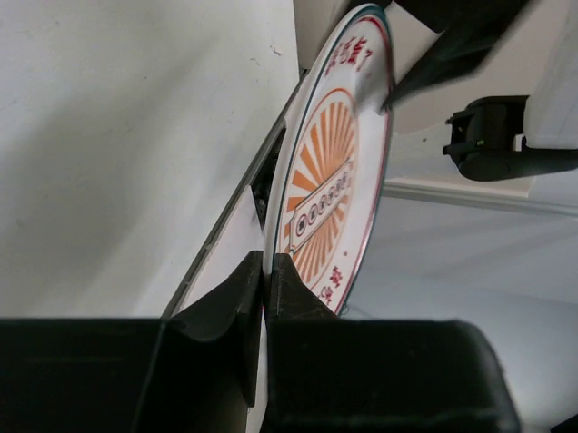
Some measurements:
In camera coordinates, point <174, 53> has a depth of 14.3 inches.
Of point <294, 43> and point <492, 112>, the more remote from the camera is point <294, 43>.
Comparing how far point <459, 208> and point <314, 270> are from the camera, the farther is point <459, 208>.
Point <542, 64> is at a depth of 26.7 inches.
